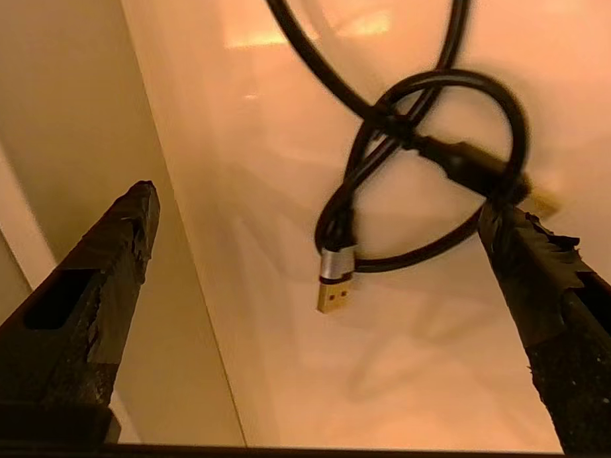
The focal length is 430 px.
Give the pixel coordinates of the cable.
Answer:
[426,153]

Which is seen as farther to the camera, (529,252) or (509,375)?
(509,375)

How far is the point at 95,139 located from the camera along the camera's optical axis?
12.8cm

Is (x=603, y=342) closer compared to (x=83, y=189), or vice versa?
(x=603, y=342)

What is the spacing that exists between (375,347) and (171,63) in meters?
0.14

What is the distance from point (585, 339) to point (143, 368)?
5.15 inches

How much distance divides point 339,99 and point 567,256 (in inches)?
2.96

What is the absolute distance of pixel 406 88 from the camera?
5.04 inches

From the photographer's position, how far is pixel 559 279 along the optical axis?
0.313 ft

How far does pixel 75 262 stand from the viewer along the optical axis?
0.09 m

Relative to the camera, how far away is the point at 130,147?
0.14m

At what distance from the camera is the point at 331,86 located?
0.426 ft

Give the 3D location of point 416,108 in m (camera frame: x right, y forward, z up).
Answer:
(0.034, 0.132, 0.037)

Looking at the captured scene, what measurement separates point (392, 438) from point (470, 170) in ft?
0.51

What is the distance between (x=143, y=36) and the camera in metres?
0.14

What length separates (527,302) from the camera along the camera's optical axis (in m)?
0.11

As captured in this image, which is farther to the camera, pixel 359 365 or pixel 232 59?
pixel 359 365

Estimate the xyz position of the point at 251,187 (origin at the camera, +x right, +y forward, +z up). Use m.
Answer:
(-0.021, 0.161, 0.016)
